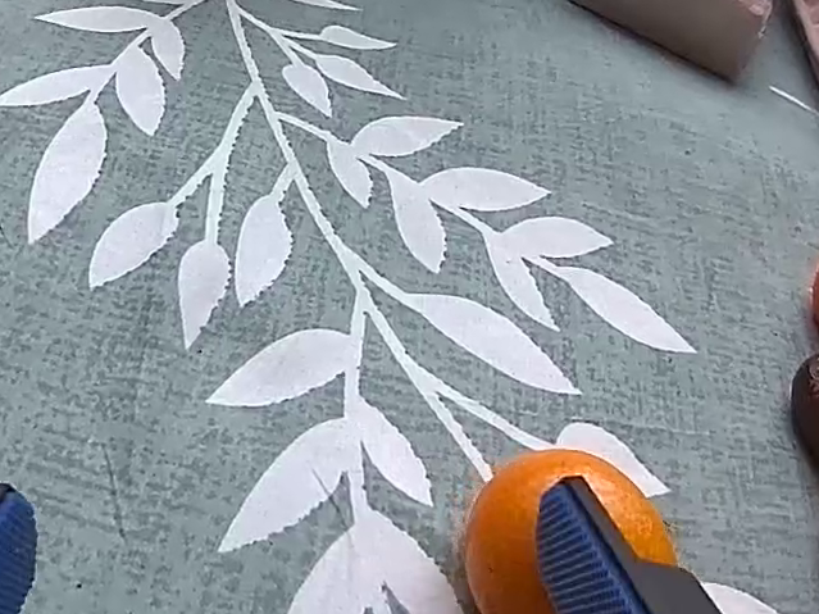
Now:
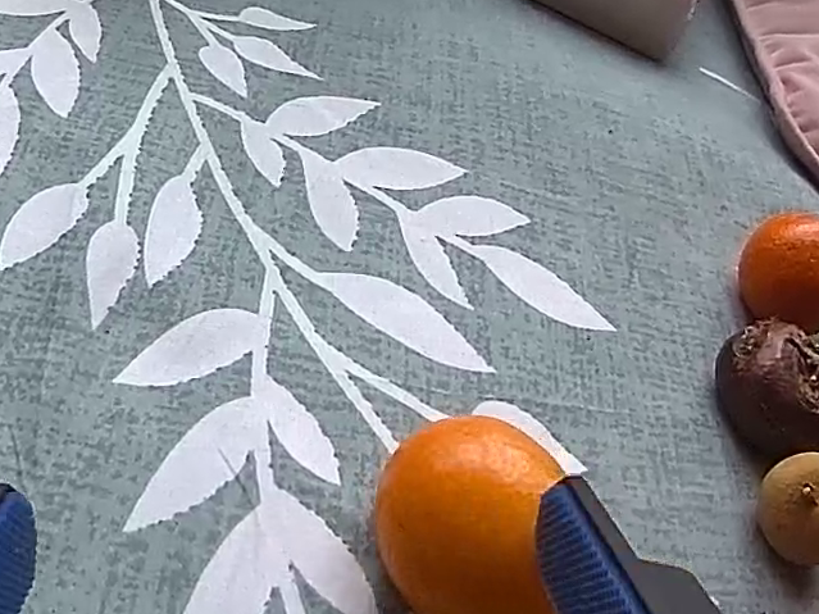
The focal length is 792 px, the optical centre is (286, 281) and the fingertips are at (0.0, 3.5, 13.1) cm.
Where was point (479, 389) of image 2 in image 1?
[566, 410]
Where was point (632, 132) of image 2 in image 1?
[708, 153]
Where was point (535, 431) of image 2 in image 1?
[619, 453]
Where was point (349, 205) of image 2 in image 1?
[436, 226]
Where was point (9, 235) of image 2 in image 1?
[99, 253]
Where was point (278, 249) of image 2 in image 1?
[368, 270]
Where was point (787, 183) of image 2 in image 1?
out of view
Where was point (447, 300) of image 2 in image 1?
[534, 322]
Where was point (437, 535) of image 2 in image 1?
[519, 554]
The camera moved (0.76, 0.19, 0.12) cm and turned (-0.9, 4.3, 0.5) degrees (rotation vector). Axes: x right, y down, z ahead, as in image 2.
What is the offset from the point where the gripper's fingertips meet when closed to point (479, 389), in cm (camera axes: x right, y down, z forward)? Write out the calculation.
Same point in image 1: (566, 410)
Lens distortion: too large to triangulate
Depth ≈ 18.1 cm
Right of the camera ≈ 4.6 cm
Down from the camera ≈ 2.5 cm
From the fingertips = (right, down, depth) − fingertips = (4.6, 2.5, 18.1) − (0.0, 3.5, 13.1) = (4.6, -1.0, 5.0) cm
Would the fingertips close on that exact spot? no
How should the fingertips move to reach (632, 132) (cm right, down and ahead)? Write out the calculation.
Same point in image 1: (708, 153)
Lens distortion: too large to triangulate
Depth ≈ 25.9 cm
Right of the camera ≈ 12.3 cm
Down from the camera ≈ -5.3 cm
From the fingertips = (right, down, depth) − fingertips = (12.3, -5.3, 25.9) − (0.0, 3.5, 13.1) = (12.3, -8.8, 12.8) cm
Would the fingertips close on that exact spot? no
